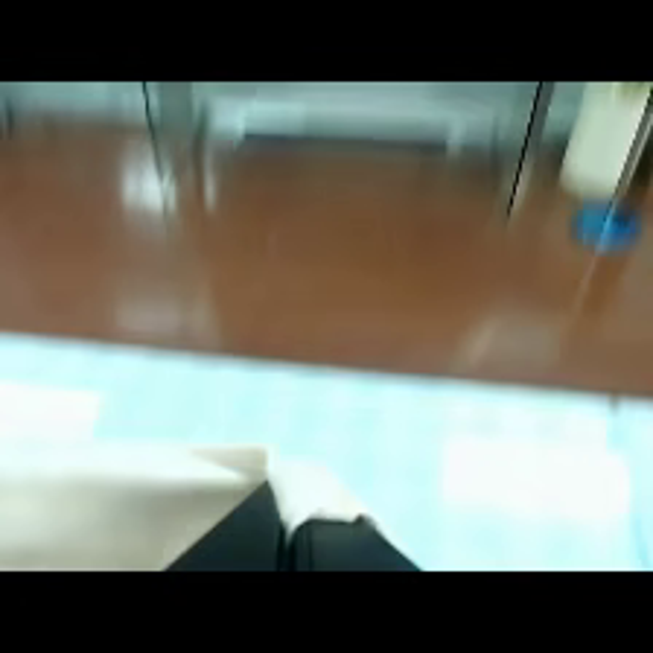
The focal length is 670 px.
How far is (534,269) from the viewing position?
110.3 centimetres

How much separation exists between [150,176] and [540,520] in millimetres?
965

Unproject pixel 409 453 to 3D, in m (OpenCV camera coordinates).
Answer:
(0.159, 0.114, 0.842)

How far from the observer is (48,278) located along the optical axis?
1.108m

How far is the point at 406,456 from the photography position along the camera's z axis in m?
0.840

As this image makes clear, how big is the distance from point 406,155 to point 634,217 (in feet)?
1.450

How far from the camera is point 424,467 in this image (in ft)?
2.714

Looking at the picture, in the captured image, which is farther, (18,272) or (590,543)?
(18,272)

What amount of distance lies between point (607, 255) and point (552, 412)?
0.391 m

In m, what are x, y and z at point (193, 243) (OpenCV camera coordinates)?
(-0.157, -0.210, 1.173)

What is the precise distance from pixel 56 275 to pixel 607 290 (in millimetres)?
893

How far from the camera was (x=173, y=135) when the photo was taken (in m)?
1.445

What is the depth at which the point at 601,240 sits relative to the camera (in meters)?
1.154

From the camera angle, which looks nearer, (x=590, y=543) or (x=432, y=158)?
(x=590, y=543)

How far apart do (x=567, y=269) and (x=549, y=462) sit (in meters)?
0.409

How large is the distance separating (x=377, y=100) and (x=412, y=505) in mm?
934

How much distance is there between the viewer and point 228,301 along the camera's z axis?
1060mm

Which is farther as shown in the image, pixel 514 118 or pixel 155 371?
pixel 514 118

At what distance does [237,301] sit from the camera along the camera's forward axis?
1059 mm

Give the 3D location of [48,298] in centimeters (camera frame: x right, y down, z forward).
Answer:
(-37.7, -10.3, 107.1)

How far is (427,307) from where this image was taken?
3.416 ft
